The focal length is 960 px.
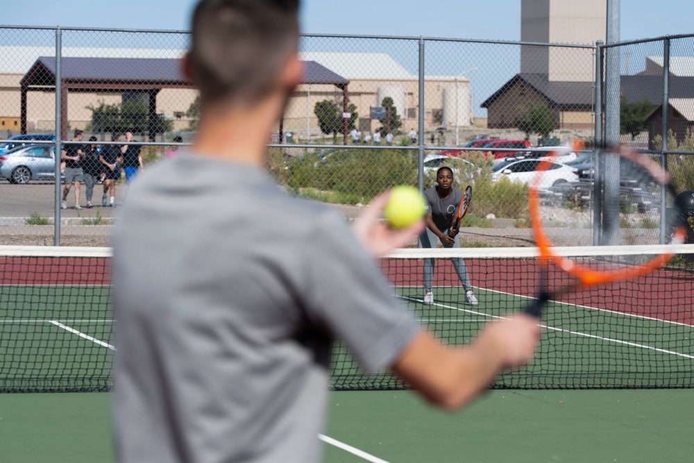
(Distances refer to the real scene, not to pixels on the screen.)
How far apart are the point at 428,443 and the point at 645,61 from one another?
9409 millimetres

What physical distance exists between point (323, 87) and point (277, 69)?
15368 millimetres

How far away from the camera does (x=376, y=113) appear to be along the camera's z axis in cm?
1702

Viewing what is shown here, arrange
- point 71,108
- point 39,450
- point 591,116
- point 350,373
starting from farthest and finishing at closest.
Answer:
point 71,108
point 591,116
point 350,373
point 39,450

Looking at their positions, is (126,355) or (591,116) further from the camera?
(591,116)

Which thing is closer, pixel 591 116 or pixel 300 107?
pixel 591 116

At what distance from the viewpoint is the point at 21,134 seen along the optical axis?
16703mm

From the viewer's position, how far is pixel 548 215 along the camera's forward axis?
24.1ft

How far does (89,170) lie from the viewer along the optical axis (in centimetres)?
1561

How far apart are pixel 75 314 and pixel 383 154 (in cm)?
542

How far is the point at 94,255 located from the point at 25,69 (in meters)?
7.90

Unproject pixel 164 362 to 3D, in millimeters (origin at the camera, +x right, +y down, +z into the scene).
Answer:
(-267, 192, 1405)

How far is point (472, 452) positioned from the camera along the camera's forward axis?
550 cm

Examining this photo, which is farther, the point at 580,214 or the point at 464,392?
the point at 580,214

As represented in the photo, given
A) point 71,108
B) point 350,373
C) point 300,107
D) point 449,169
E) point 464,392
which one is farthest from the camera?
point 71,108

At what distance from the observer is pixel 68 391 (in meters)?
6.90

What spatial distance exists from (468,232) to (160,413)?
1419 centimetres

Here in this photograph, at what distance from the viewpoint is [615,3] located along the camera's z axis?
44.7ft

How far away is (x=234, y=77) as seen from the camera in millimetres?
1398

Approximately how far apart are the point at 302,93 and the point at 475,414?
12.4 meters

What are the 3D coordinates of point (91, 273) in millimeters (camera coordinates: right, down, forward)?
(-3498, 581, 13180)

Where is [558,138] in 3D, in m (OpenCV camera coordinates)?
(3.76, -1.65, 17.09)

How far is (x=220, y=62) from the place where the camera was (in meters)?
1.39
